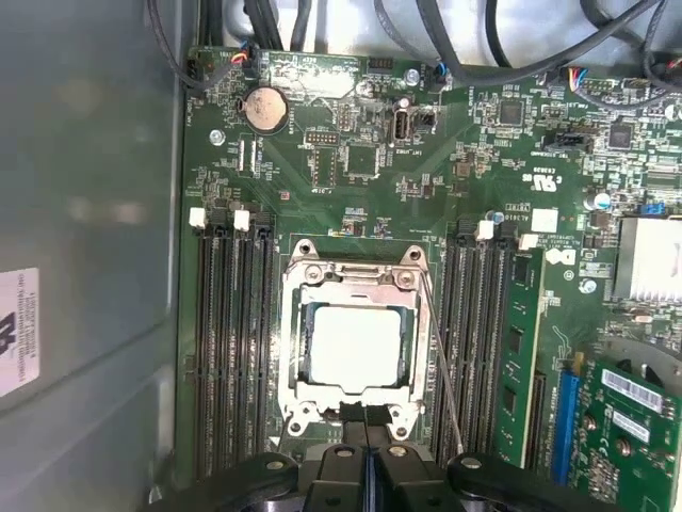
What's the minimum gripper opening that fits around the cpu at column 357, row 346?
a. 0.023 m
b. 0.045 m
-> b
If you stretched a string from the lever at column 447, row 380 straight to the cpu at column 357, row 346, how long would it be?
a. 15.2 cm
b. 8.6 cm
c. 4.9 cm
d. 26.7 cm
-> c
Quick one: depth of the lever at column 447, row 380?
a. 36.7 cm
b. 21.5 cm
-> b
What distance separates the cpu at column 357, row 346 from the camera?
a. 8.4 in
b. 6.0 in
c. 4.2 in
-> a
